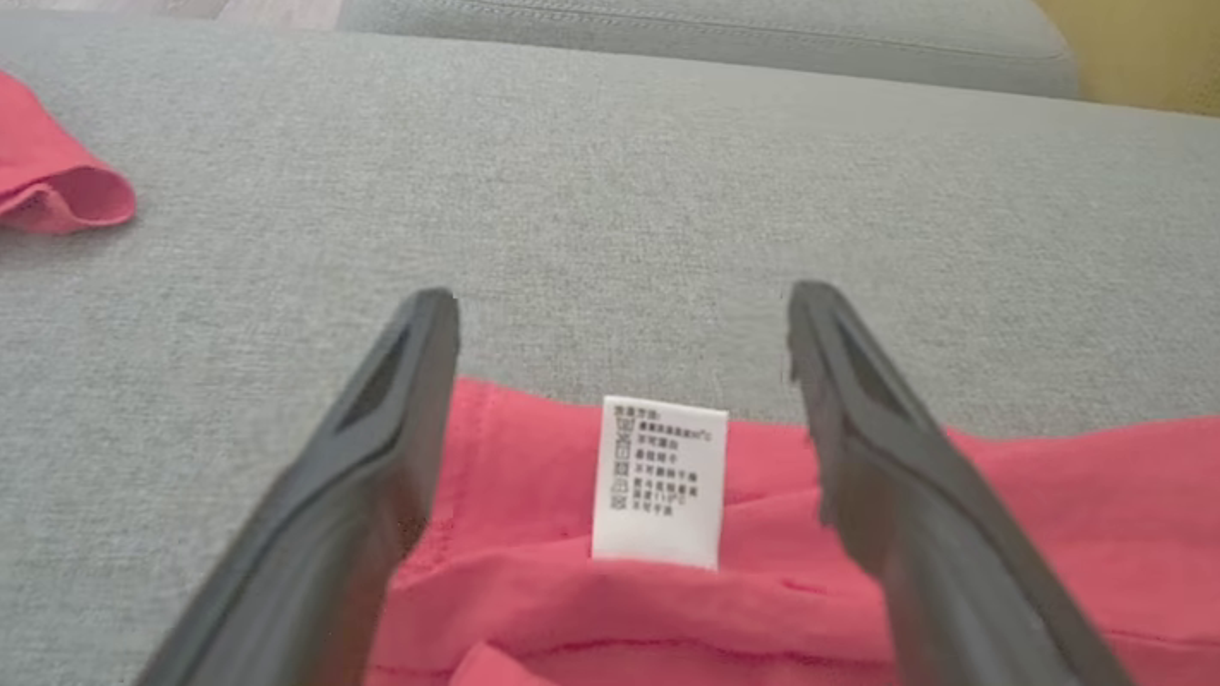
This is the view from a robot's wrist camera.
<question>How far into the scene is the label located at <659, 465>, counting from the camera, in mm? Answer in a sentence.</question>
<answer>The label located at <659, 465> appears at a camera distance of 168 millimeters.</answer>
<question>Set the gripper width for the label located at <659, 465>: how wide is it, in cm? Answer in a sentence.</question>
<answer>To grasp the label located at <659, 465>, the gripper must open about 2.5 centimeters.</answer>
